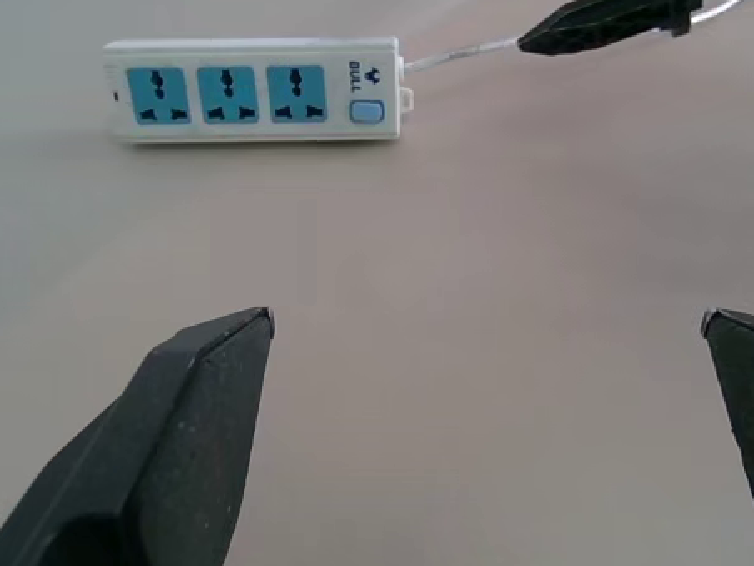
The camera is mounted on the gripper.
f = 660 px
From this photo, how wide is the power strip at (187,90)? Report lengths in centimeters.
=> 6 cm
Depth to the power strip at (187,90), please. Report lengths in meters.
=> 0.37 m
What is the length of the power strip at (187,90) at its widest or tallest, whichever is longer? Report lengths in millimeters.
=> 166 mm
